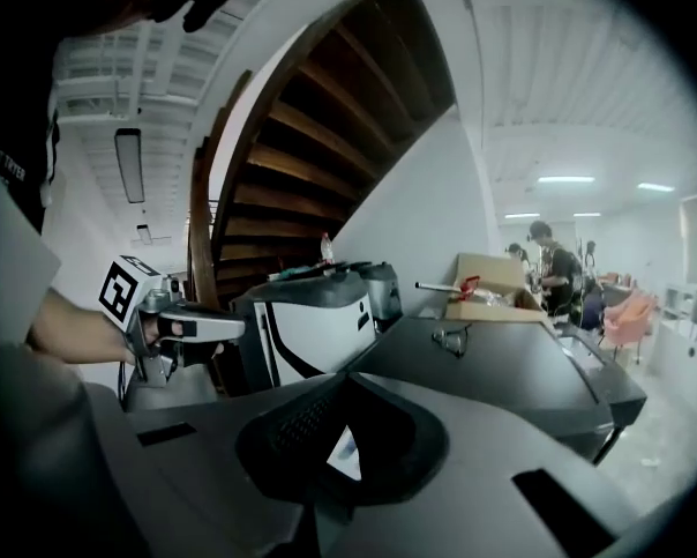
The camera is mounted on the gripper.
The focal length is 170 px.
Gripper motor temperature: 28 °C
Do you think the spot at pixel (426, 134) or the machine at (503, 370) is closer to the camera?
the machine at (503, 370)
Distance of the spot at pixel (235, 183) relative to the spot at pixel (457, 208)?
roughly 171.4 centimeters
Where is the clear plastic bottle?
The clear bottle is on top of the black and white machine, in front of the staircase.
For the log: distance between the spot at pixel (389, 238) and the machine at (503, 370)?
roughly 156.2 centimeters
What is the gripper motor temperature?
The gripper motor temperature is 28 °C.
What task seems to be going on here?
Someone seems to be operating a hand-held gripper device with a marker cube on it, but the exact task isn't clear.
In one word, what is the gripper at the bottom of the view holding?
Nothing
